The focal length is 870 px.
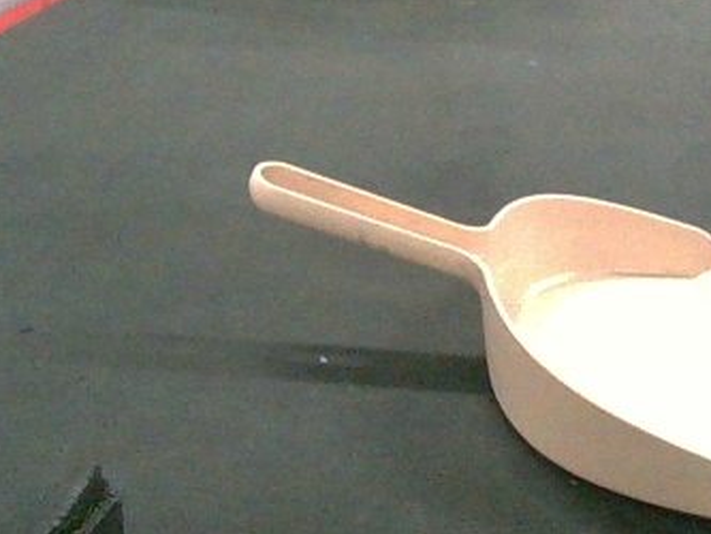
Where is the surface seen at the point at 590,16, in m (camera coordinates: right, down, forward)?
(0.337, -0.361, 1.217)

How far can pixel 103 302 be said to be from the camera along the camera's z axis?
51.8 centimetres

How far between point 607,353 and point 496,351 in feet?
0.330

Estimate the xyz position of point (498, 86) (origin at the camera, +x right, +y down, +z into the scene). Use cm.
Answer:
(15.3, -19.3, 91.2)

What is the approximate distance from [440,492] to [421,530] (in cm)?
2.4

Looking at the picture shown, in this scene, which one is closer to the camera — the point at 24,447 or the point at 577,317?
the point at 24,447

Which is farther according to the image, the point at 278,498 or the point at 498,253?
the point at 498,253

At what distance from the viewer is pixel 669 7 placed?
128.2 cm

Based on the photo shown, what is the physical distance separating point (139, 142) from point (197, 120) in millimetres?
70

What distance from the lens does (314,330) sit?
1.621 ft

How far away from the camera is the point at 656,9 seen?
126.3 centimetres

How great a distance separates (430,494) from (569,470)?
6.4cm

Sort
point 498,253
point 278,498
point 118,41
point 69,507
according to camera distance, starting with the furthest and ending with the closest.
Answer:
1. point 118,41
2. point 498,253
3. point 278,498
4. point 69,507

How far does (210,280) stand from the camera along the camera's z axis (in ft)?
1.780

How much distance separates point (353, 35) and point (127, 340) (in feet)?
2.242

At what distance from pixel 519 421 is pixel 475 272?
0.076 meters

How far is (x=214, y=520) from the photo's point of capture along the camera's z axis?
1.209 ft

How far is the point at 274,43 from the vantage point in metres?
1.020

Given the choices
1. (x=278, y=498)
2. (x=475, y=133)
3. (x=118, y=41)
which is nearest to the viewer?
(x=278, y=498)

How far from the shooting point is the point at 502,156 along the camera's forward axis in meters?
0.745

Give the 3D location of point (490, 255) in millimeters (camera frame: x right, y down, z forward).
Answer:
(73, -7, 464)

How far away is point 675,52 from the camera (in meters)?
1.061

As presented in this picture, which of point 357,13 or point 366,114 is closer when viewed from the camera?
point 366,114
